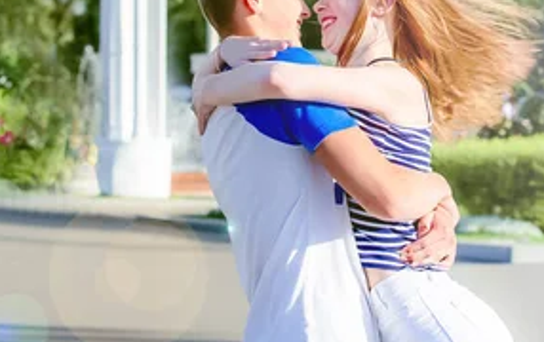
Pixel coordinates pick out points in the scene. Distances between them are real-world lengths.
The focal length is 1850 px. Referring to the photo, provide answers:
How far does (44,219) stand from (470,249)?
22.7 ft

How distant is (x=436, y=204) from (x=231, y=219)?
0.37m

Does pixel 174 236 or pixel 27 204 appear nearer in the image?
pixel 174 236

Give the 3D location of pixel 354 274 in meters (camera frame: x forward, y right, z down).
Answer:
(3.26, 0.15, 0.18)

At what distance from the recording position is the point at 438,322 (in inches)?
127

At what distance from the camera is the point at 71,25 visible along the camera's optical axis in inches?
2439

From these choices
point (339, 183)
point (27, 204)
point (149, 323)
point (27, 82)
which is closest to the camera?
point (339, 183)

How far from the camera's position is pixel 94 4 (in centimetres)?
6080

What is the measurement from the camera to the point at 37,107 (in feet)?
104

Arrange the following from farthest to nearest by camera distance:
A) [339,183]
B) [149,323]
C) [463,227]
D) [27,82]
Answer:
[27,82] > [463,227] > [149,323] > [339,183]

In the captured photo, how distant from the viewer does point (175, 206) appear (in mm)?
25348

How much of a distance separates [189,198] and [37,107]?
5015 mm

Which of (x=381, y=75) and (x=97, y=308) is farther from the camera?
(x=97, y=308)

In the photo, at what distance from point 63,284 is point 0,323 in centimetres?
292

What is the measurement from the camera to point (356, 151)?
318 cm

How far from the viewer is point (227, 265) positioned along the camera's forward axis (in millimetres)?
16811

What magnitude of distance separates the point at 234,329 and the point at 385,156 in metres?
8.28

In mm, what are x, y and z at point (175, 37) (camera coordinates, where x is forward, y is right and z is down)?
(57101, -2946, -4122)

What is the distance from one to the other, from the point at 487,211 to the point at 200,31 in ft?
120

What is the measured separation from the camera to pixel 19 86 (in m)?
36.2

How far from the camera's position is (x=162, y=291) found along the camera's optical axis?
1404 cm

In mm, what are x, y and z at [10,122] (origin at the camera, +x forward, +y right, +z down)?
(30939, -4322, -804)

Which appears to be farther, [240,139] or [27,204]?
[27,204]
